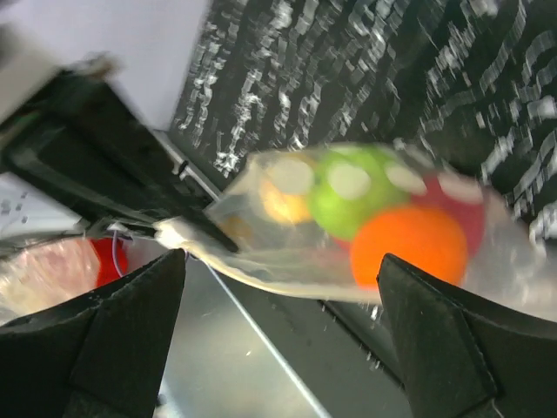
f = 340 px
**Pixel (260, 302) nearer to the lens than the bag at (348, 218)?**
nope

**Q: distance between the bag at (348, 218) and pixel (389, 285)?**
approx. 10.6 centimetres

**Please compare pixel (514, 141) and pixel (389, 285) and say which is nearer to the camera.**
pixel (389, 285)

